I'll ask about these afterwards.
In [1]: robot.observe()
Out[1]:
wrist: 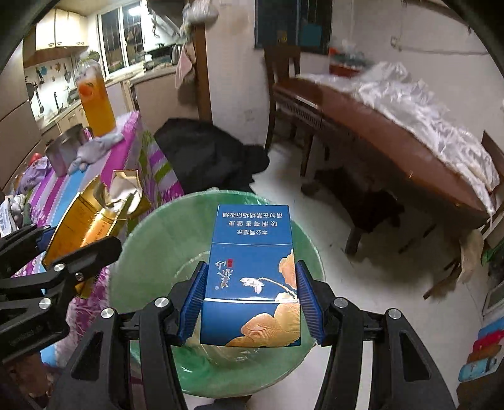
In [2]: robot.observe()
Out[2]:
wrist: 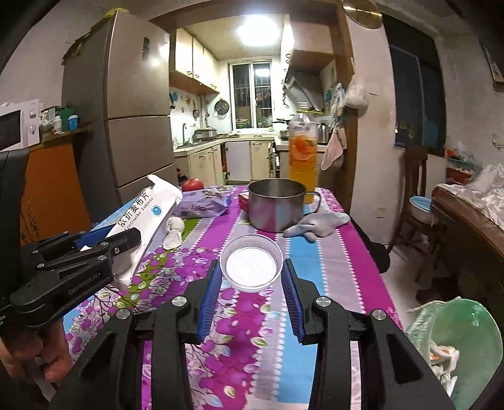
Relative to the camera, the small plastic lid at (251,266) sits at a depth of 128 millimeters.
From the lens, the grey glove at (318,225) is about 397 millimeters away.
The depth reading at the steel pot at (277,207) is 410 millimeters.
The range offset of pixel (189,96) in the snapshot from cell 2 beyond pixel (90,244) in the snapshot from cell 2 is 2464 millimeters.
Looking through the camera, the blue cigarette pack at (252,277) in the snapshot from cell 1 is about 108 millimeters away.
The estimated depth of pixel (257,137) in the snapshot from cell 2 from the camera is 3024 millimeters.
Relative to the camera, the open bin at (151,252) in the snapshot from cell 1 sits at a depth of 251 millimeters.
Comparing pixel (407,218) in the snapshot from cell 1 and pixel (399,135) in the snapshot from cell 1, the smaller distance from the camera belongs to pixel (399,135) in the snapshot from cell 1.
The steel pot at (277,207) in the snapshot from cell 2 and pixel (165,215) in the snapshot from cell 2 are 254 millimeters apart.
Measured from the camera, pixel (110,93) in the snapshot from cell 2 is 596 millimeters away.
